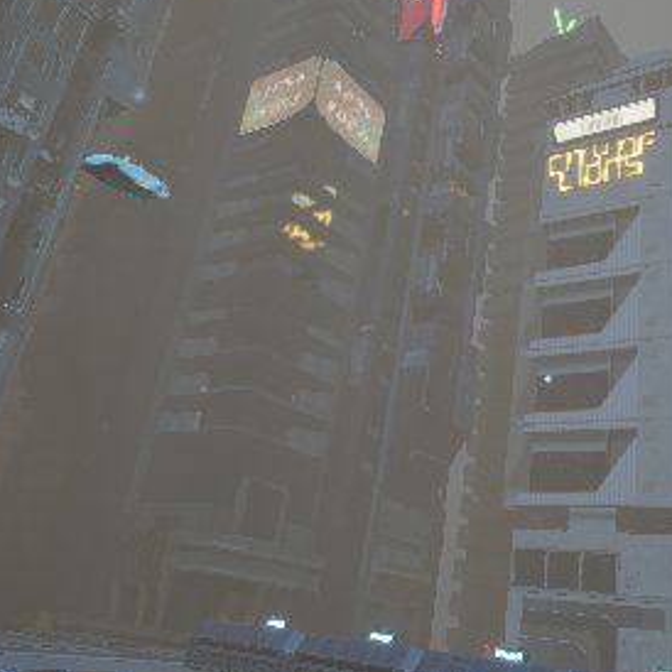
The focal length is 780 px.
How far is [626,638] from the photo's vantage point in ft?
159

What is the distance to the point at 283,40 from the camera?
69455 millimetres

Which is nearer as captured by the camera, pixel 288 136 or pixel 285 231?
pixel 285 231

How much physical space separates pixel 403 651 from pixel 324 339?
110ft

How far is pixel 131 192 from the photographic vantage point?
119 feet

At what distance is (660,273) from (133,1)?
41028 millimetres

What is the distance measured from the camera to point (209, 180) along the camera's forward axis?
218 ft

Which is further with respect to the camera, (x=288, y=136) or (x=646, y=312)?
(x=288, y=136)

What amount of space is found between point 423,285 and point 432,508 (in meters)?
18.0

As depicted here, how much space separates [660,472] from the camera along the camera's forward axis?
50656mm

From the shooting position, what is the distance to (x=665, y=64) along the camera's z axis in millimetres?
65363

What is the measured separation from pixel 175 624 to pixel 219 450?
10676 millimetres

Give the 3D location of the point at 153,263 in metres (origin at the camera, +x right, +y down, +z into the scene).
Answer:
(-13.72, -5.85, 63.32)

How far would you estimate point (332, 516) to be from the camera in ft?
189

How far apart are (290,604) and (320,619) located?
2274 millimetres

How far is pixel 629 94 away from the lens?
63.2 m

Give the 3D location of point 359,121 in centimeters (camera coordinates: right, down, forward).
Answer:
(225, -1869, 6704)

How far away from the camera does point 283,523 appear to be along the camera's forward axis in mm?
55709

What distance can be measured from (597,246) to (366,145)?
21.7 meters

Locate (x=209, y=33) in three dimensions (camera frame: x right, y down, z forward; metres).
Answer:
(-11.02, -27.44, 71.12)

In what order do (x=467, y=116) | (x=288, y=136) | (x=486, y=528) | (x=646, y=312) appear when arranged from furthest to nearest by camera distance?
(x=486, y=528)
(x=467, y=116)
(x=288, y=136)
(x=646, y=312)

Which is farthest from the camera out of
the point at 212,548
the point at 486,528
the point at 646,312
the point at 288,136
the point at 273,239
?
the point at 486,528
